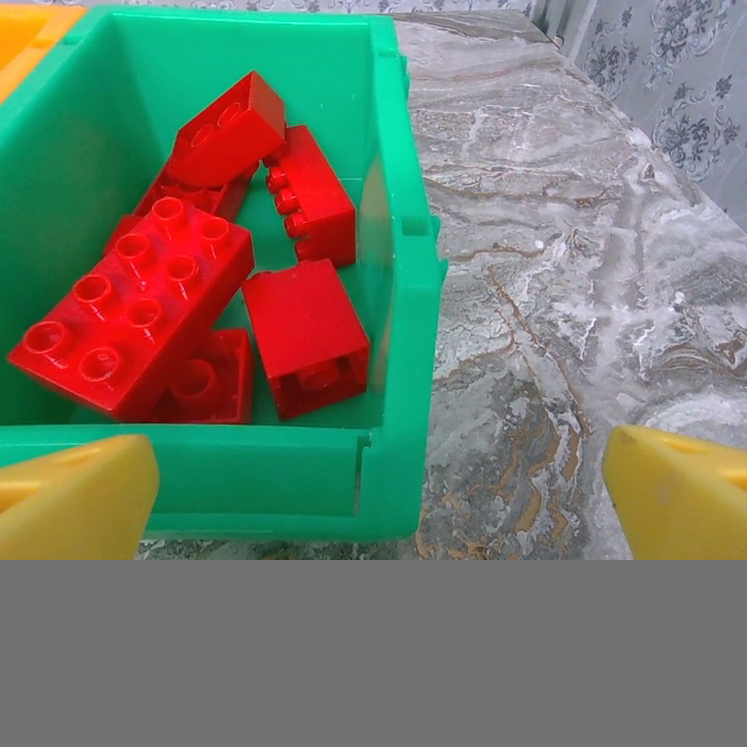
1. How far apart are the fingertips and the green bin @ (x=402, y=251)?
4.4 cm.
